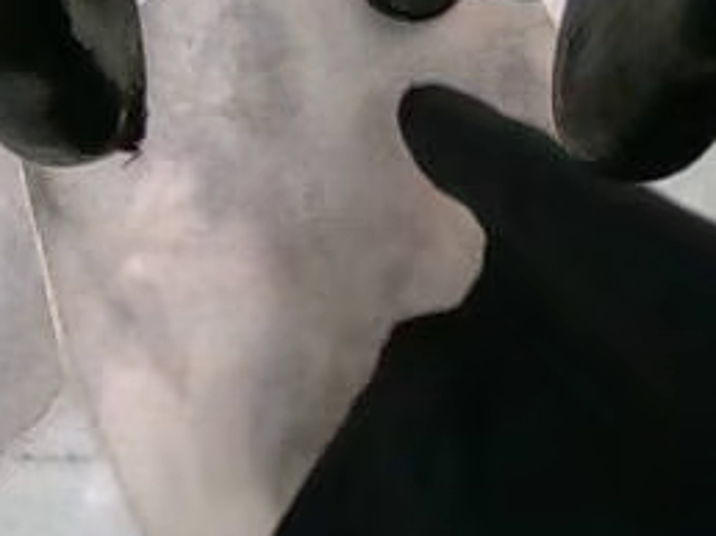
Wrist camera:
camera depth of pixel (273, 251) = 61 centimeters
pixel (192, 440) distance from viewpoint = 63 centimeters
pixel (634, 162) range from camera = 10 centimeters
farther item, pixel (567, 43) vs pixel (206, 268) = pixel (206, 268)
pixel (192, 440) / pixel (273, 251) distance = 12 centimeters
